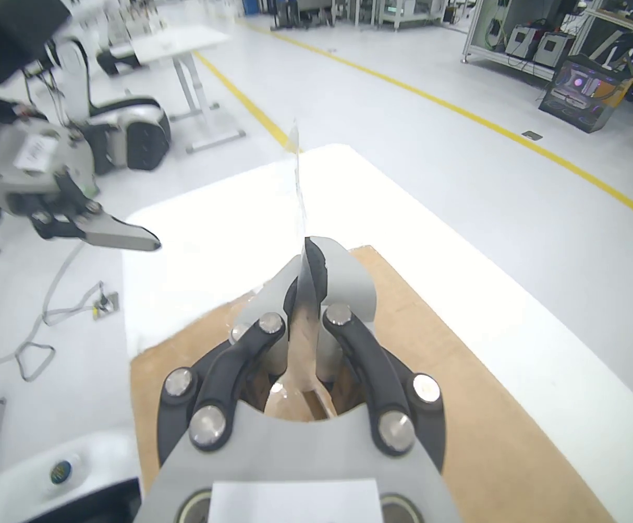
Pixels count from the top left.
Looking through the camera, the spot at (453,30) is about 366.2 cm away.
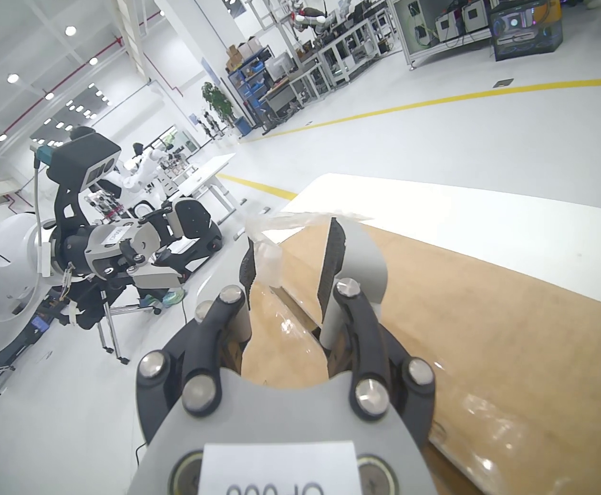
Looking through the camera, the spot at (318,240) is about 27.9 cm away.
